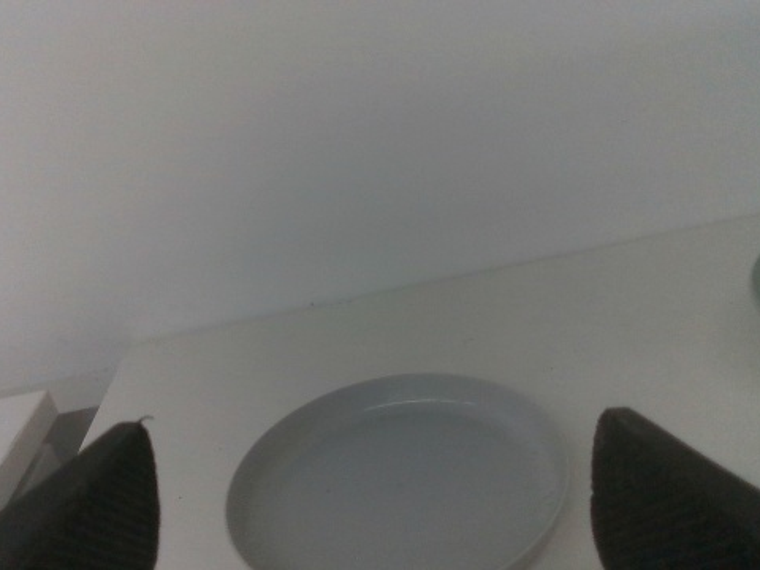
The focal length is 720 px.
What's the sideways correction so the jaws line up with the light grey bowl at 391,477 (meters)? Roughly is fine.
I'd say 0.02 meters to the right.
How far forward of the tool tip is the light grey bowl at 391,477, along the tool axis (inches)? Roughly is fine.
About 10 inches, forward only.
